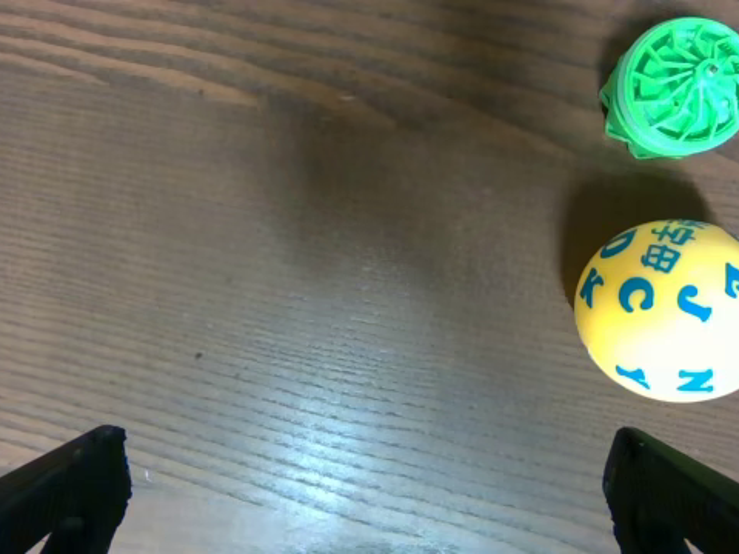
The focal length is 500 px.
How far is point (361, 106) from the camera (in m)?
0.222
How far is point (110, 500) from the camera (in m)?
0.090
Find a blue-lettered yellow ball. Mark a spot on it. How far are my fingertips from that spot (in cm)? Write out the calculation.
Where the fingertips would meet: pixel (354, 455), depth ≈ 9.5 cm
Blue-lettered yellow ball: pixel (679, 299), depth ≈ 15.7 cm
Ahead = object depth - fingertip depth = 15.7 - 9.5 = 6.2 cm
Right of the fingertips ≈ 10.2 cm
Down from the fingertips ≈ -2.7 cm
Total distance = sqrt(ahead^2 + right^2 + down^2) = sqrt(6.2^2 + 10.2^2 + (-2.7)^2) = 12.2 cm
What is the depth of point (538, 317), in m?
0.221
